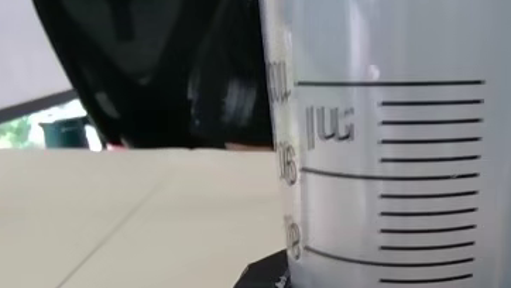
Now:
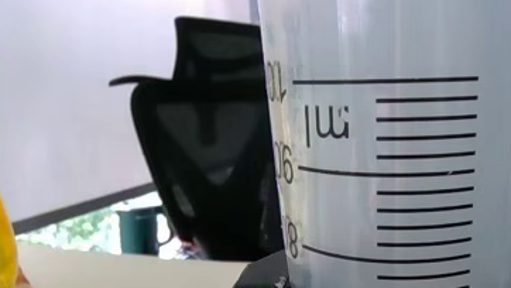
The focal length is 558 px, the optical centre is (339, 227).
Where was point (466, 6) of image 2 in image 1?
moved
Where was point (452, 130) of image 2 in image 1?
moved
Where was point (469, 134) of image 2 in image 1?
moved
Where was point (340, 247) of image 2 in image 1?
moved
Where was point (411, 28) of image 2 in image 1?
moved
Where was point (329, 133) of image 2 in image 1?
moved
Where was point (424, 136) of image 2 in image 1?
moved
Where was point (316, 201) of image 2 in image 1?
moved
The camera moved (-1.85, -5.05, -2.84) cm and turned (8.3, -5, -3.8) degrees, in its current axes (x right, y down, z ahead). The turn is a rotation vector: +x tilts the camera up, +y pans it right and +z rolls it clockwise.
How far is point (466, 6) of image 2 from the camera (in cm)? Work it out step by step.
Same point in image 1: it moved, so can't triangulate
Estimated depth ≈ 6.1 cm
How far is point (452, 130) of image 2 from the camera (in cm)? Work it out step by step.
Same point in image 1: it moved, so can't triangulate
Estimated depth ≈ 6.3 cm
